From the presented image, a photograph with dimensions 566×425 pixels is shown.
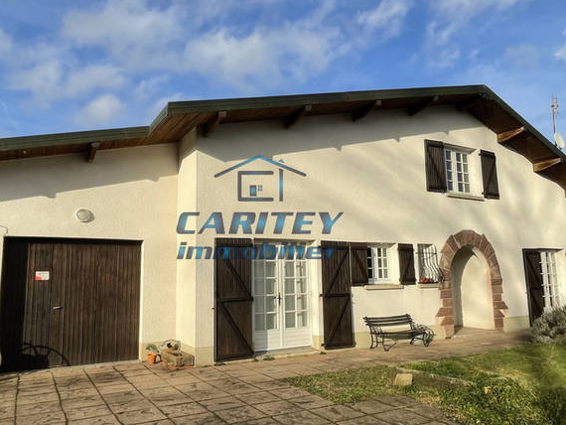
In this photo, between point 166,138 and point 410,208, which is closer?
point 166,138

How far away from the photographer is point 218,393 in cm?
526

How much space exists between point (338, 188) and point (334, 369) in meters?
3.66

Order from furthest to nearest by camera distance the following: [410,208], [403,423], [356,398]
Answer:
[410,208], [356,398], [403,423]

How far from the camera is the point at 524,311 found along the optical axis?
37.5ft

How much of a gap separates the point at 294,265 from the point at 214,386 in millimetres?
3178

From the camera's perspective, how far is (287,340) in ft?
26.7

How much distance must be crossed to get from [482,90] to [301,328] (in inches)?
279

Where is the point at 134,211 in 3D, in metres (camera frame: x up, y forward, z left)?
(0.03, 7.44, 2.61)

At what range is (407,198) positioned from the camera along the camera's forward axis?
983cm

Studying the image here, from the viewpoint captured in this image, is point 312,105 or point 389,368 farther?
point 312,105

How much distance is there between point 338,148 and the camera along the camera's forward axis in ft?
29.6

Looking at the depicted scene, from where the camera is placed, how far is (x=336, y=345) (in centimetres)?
828

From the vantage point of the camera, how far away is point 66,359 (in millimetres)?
6713

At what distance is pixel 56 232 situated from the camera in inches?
266

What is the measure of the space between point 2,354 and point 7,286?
102cm

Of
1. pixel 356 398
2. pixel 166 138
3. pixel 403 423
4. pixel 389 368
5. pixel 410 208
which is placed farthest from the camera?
pixel 410 208

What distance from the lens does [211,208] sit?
7.33m

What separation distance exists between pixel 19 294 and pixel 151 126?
3.32 metres

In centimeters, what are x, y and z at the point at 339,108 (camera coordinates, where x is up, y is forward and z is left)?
(210, 893, -111)

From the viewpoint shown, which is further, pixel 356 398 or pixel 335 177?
pixel 335 177

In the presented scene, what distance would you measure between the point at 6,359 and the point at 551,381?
7.66 metres

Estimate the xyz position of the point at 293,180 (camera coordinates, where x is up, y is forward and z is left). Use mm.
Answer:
(611, 8275, -169)
